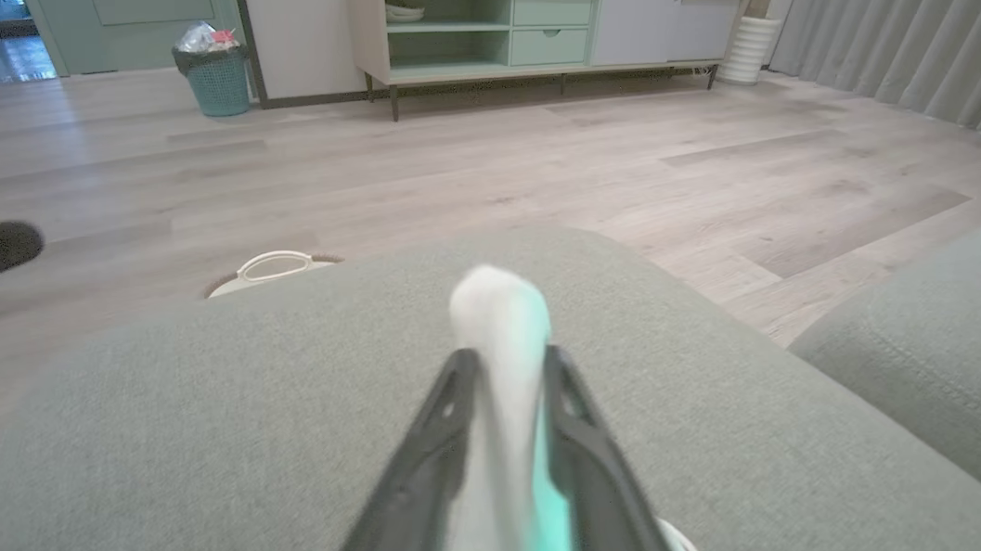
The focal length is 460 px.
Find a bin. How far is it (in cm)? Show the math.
Location: (213, 75)
Edge pixels: (209, 52), (214, 116)
Apparent size = sqrt((214 - 209)^2 + (116 - 52)^2) = 64 px
Real size ≈ 22.8 cm
Depth = focal length * real size / apparent size = 460 * 22.8 / 64 = 163.9 cm
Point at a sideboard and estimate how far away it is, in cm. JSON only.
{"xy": [548, 24], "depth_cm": 195.2}
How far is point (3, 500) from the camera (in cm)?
22.3
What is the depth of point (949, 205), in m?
1.52
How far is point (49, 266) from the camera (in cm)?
98.7
